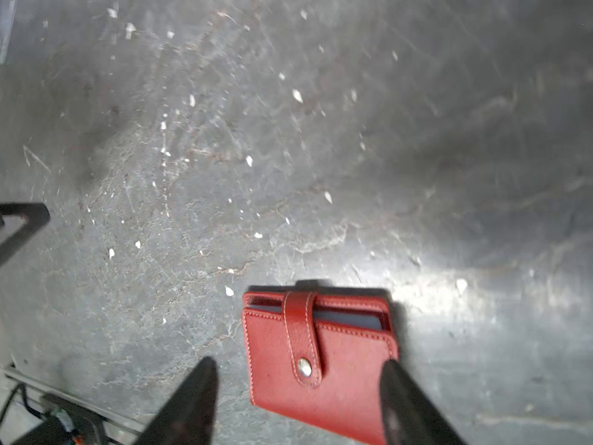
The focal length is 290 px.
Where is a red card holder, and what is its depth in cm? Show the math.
Position in the image: (315, 363)
Opposite edges: (311, 424), (323, 294)
Apparent size = √((323 − 311)² + (424 − 294)²) = 131 px
True size ≈ 7.7 cm
Depth = focal length × true size ÷ apparent size = 290 × 7.7 ÷ 131 = 17.0 cm
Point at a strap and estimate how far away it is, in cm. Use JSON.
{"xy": [298, 301], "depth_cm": 17.3}
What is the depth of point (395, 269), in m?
0.155
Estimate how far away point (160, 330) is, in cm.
27.6
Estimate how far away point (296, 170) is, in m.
0.173
